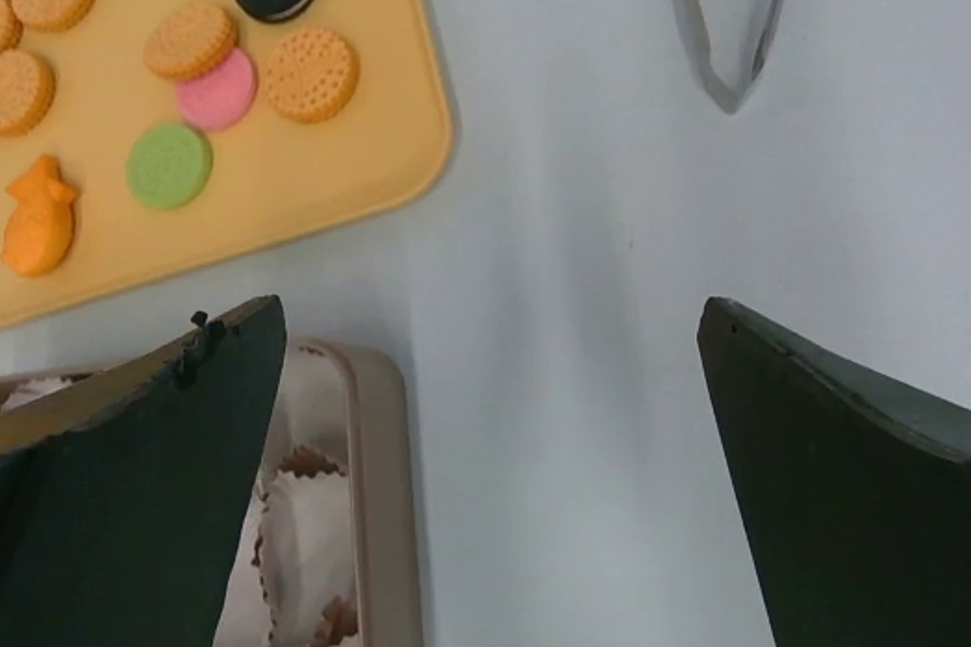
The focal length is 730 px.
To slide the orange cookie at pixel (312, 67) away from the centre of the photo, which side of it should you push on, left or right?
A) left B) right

B

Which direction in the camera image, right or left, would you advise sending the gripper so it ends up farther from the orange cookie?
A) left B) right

B

